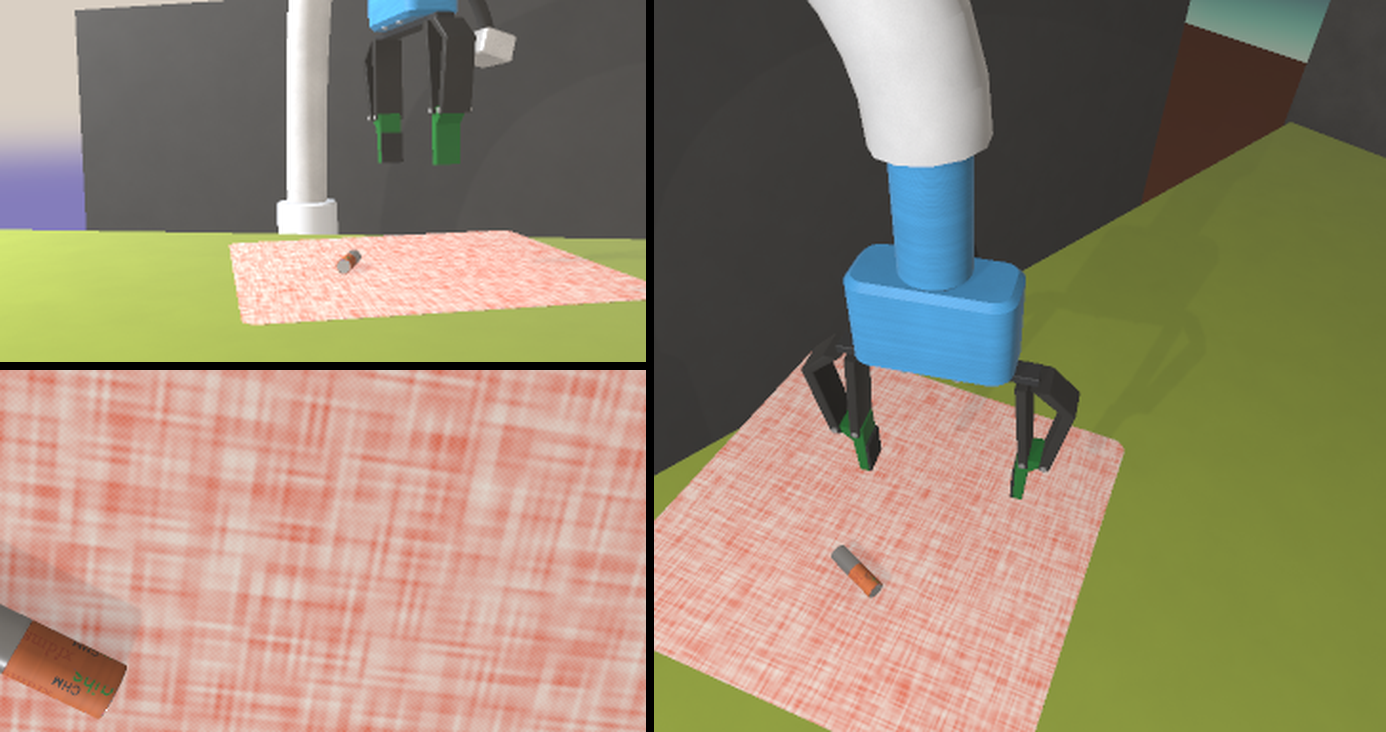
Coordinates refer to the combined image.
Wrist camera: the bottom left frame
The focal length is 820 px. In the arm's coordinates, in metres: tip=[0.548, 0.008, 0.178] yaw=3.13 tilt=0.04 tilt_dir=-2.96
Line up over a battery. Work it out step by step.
Battery: at (18, 646)
Where the gripper would land: (265, 465)
Offset right in the picture ≈ -0.060 m
Offset up in the picture ≈ -0.040 m
Picture right, in the arm's axes = (cos(yaw), sin(yaw)) = (cos(3.13), sin(3.13)) = (-1.000, 0.012)
Picture up, in the arm's axes = (-sin(yaw), cos(yaw)) = (-0.012, -1.000)
Move = offset right × picture right + offset up × picture up = -0.060 × (-1.000, 0.012) + (-0.040) × (-0.012, -1.000) = (0.060, 0.039) m
Goal = tip + move = (0.548, 0.008) + (0.060, 0.039) = (0.608, 0.047) m
Length of the move = √(0.060² + 0.039²) = 0.072 m
Lined up to begin with (within 0.02 m)? 0.072 ≥ 0.02, so no
